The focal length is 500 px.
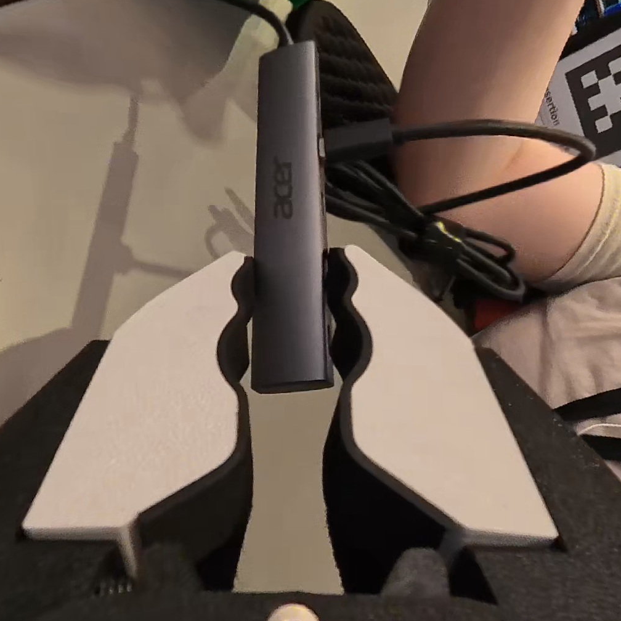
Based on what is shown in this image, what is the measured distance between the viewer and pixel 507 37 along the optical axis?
0.797ft

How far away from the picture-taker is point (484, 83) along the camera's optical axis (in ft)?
0.859

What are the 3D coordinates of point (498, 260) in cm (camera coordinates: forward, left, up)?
(25.6, -9.6, 2.6)

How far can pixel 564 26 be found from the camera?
9.57 inches

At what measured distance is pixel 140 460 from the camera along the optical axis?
0.234 ft

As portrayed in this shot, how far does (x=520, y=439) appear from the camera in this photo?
7.7 cm

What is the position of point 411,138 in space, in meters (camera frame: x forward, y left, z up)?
(0.164, -0.033, 0.058)

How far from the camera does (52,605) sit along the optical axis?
5.6 cm

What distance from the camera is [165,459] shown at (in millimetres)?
72

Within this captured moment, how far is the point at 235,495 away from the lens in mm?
73

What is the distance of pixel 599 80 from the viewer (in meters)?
0.739
